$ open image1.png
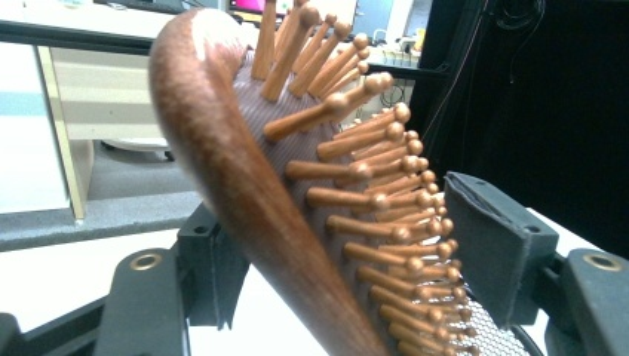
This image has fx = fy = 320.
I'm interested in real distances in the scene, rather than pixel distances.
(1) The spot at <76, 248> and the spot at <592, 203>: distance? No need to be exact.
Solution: 54 inches
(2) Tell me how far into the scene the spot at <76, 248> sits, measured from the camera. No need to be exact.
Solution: 12 inches
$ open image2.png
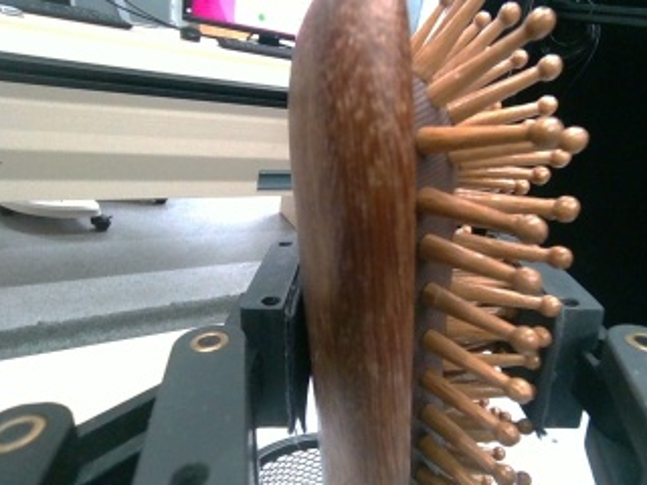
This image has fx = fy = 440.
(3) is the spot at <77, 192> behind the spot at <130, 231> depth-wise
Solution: No
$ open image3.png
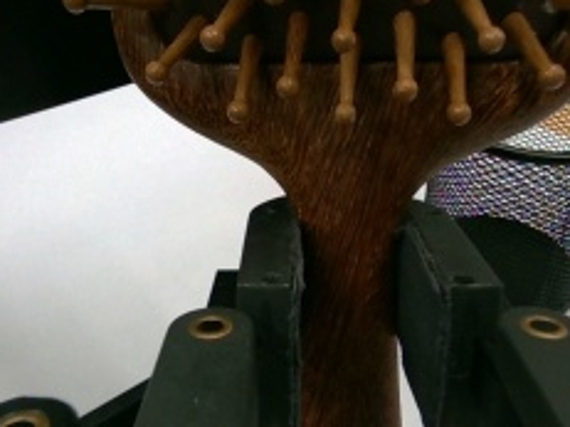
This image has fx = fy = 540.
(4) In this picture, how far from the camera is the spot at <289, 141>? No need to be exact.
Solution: 3 inches
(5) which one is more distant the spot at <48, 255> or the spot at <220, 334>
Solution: The spot at <48, 255>
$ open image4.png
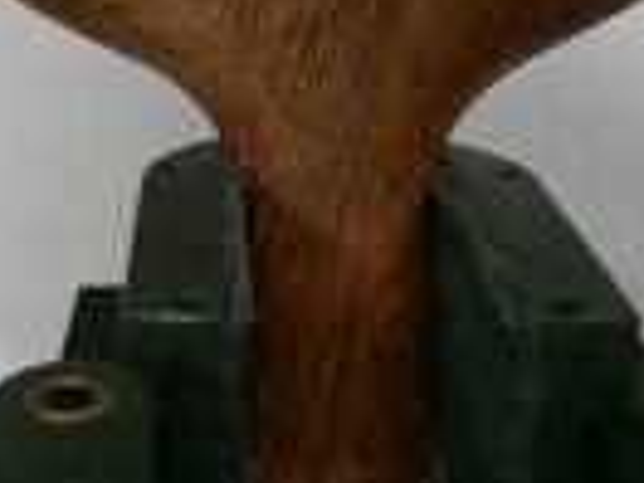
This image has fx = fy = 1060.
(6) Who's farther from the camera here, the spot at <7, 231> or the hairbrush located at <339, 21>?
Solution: The spot at <7, 231>
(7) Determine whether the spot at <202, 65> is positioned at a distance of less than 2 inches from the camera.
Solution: No
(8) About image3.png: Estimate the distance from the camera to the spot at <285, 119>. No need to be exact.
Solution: 3 inches
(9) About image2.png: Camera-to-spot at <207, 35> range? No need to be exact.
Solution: 56 inches
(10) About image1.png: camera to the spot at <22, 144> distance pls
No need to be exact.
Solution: 40 inches
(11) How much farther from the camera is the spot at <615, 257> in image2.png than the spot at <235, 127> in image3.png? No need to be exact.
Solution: 42 inches
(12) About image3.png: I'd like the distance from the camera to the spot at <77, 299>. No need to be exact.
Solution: 11 inches
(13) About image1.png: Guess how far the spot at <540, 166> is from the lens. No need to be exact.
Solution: 47 inches
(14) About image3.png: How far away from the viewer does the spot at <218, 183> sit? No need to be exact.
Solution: 15 inches
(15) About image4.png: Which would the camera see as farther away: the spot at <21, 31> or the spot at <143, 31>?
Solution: The spot at <21, 31>
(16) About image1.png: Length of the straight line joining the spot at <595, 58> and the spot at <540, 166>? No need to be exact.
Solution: 15 inches
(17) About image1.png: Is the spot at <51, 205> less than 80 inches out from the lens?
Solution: Yes
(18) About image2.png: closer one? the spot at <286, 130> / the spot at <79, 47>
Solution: The spot at <79, 47>
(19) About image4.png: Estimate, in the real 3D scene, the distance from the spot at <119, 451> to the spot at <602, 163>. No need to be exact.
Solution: 6 inches
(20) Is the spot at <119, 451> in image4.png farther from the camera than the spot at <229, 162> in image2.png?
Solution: No
